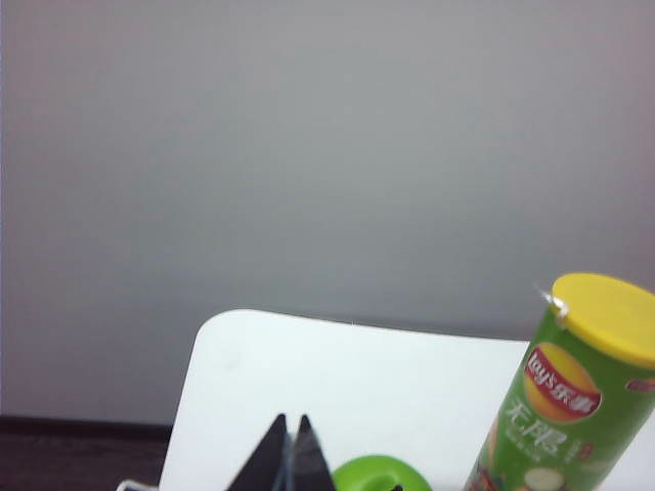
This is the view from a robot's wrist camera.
Reaching the apple means the fingers travel 0.030m to the right, 0.183m down and 0.120m forward.
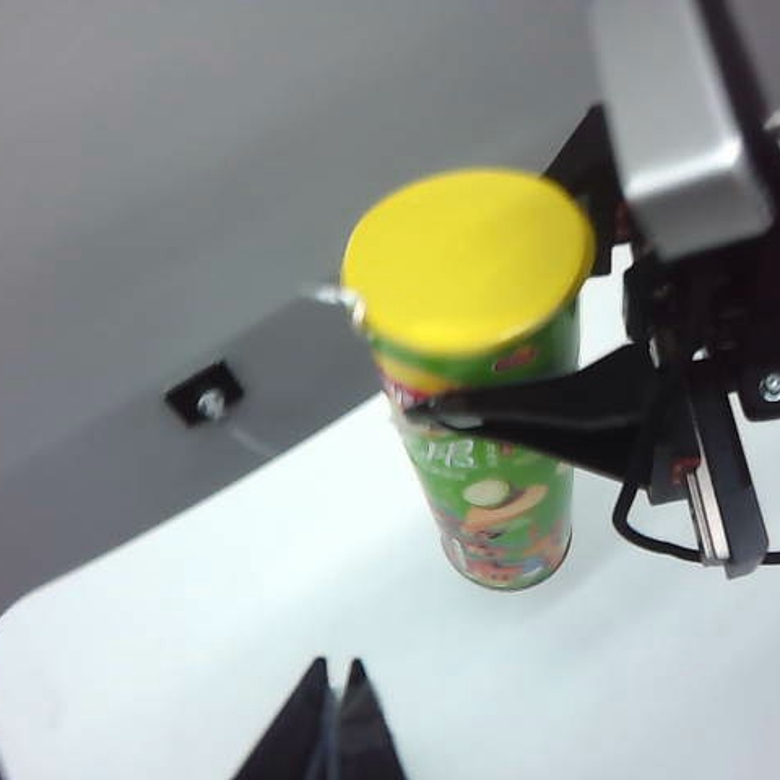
Reaching the yellow lid means the fingers travel 0.024m to the right, 0.007m up and 0.143m forward.
